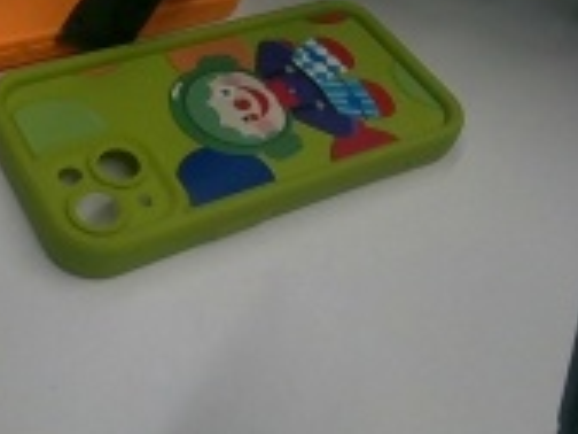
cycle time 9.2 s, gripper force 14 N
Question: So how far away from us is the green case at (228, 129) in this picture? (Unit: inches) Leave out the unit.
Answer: 9.2

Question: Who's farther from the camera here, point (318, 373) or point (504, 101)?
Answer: point (504, 101)

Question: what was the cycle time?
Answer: The cycle time was 9.2 s.

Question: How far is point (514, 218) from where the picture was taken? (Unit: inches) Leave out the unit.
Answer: 10.3

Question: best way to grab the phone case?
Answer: Pinch it gently by the raised side edges.

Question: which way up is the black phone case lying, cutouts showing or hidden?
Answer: The phone case is lime green, not black, and its camera cutouts are showing.

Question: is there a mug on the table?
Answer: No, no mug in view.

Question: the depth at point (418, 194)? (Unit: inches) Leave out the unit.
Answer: 10.0

